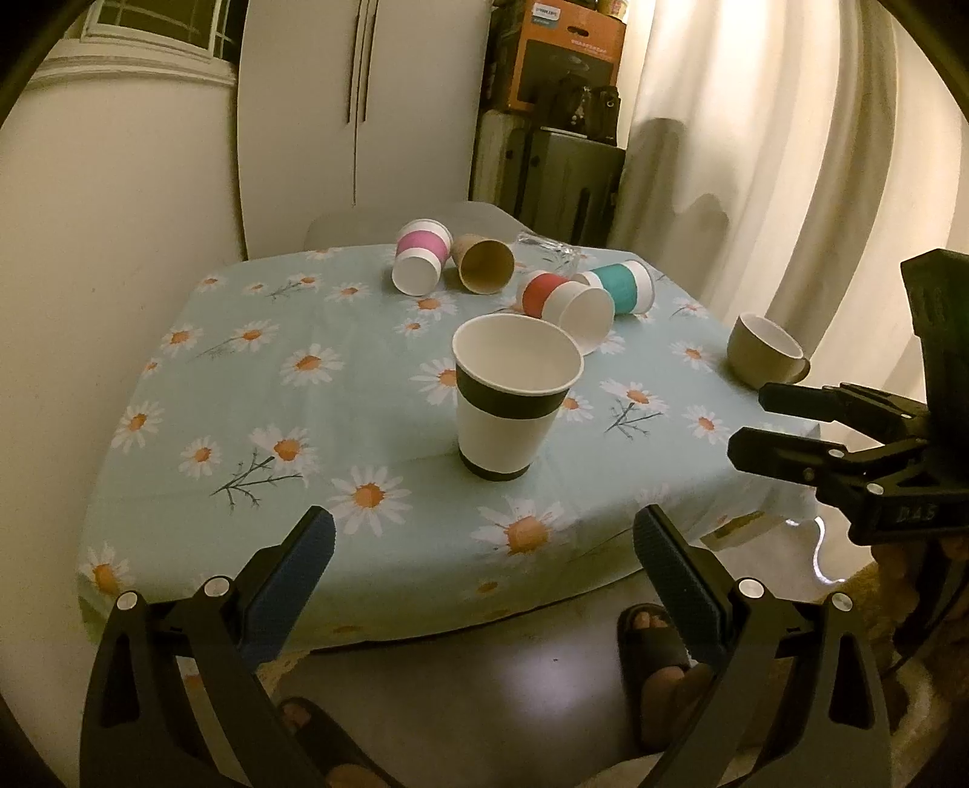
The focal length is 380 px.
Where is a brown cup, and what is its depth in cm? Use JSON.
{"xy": [483, 262], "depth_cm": 43.4}
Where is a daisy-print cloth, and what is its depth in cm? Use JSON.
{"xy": [273, 376], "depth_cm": 29.5}
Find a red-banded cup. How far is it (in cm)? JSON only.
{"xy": [567, 307], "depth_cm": 32.7}
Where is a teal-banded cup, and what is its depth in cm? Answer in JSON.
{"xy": [624, 288], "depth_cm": 40.6}
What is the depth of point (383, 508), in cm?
22.1
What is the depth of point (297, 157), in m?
1.104
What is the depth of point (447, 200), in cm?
145.7
